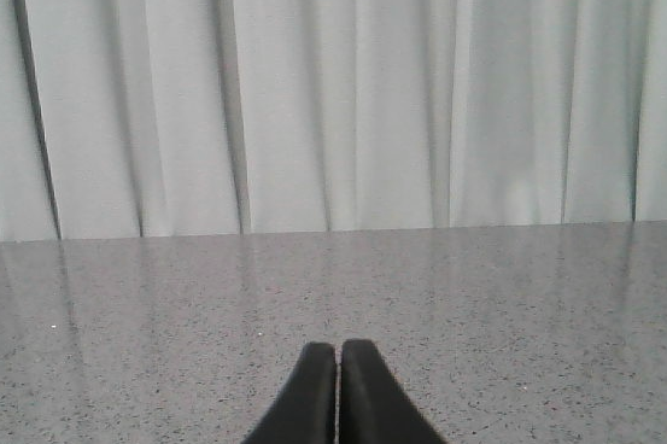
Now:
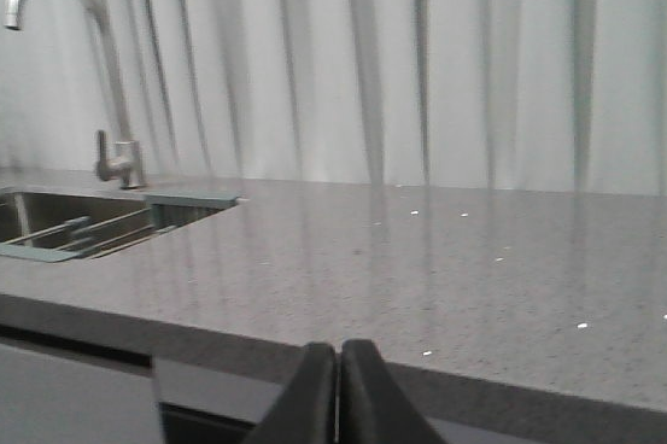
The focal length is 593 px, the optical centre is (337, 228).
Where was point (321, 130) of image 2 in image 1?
out of view
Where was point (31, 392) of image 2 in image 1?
out of view
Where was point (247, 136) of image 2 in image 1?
out of view
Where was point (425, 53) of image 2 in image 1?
[28, 75]
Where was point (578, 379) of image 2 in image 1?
out of view
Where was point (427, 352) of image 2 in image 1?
out of view
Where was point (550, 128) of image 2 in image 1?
[199, 169]
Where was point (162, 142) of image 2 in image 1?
out of view
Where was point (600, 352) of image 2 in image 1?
out of view
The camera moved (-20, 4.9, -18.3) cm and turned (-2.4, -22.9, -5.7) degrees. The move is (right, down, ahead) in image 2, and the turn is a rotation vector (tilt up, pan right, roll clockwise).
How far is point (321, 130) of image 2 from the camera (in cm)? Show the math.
In image 1: out of view, so can't triangulate
Depth by eye ~ 115.4 cm
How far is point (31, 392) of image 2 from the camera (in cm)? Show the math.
In image 1: out of view, so can't triangulate
Depth by eye ~ 67.0 cm
